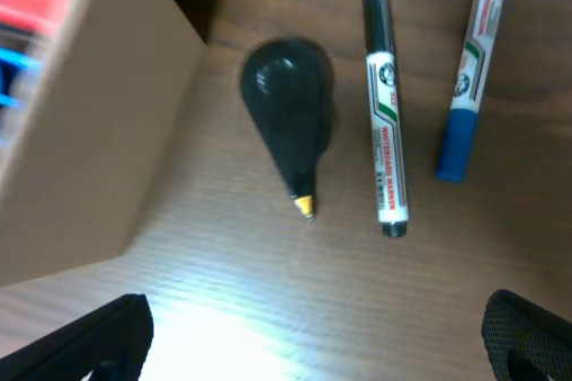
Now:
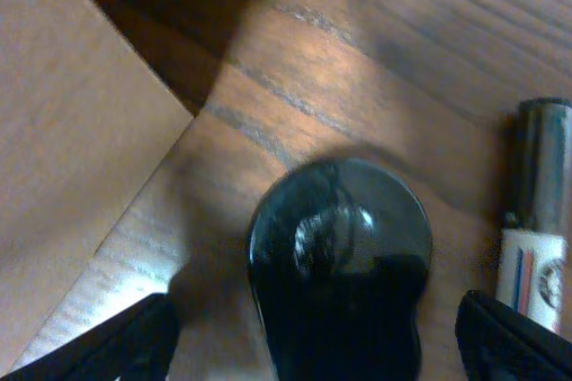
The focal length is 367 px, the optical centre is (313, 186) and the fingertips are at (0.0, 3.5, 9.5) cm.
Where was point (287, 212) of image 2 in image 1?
[251, 68]
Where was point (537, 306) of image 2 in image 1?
[380, 86]
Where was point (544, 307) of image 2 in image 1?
[383, 86]
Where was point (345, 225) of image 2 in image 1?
[278, 67]
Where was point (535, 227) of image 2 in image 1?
[374, 51]
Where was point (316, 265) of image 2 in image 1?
[270, 88]
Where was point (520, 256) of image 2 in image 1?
[370, 67]
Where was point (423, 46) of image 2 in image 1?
out of view
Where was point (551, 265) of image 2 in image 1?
[384, 66]
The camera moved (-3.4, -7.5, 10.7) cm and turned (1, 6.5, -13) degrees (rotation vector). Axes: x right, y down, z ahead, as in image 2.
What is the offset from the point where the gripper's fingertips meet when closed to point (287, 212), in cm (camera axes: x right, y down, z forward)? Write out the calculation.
Same point in image 1: (251, 68)
Lens distortion: small
Without the rotation = (251, 68) rotated by (-1, -6.5, 13) degrees = (236, 57)
Disparity in y = 57 - 212 = -155 px
Pixels from centre = 57 - 186 = -129 px
Depth = (focal length * move down - pixels from centre * move ahead) / disparity = (367 * (-7.5) - (-129) * 10.7) / (-155) = (-2752.5 - (-1380.3)) / (-155) = -1372.2 / (-155) = 8.9 cm
Right of the camera = (x - centre x) * depth / focal length = (287 - 313) * 8.9 / 367 = -0.6 cm
Down from the camera = (y - centre y) * depth / focal length = (212 - 186) * 8.9 / 367 = 0.6 cm
Offset = (right, down, depth) - fingertips = (-0.6, 0.6, 8.9) - (0.0, 3.5, 9.5) = (-0.6, -2.9, -0.6) cm
Between the fingers? no
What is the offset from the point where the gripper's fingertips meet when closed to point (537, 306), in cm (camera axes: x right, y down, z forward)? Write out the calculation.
Same point in image 1: (380, 86)
Lens distortion: small
Without the rotation = (380, 86) rotated by (-1, -6.5, 13) degrees = (357, 107)
Disparity in y = 107 - 306 = -199 px
Pixels from centre = 107 - 186 = -79 px
Depth = (focal length * move down - pixels from centre * move ahead) / disparity = (367 * (-7.5) - (-79) * 10.7) / (-199) = (-2752.5 - (-845.3)) / (-199) = -1907.2 / (-199) = 9.6 cm
Right of the camera = (x - centre x) * depth / focal length = (537 - 313) * 9.6 / 367 = 5.9 cm
Down from the camera = (y - centre y) * depth / focal length = (306 - 186) * 9.6 / 367 = 3.1 cm
Offset = (right, down, depth) - fingertips = (5.9, 3.1, 9.6) - (0.0, 3.5, 9.5) = (5.9, -0.4, 0.1) cm
Between the fingers? no
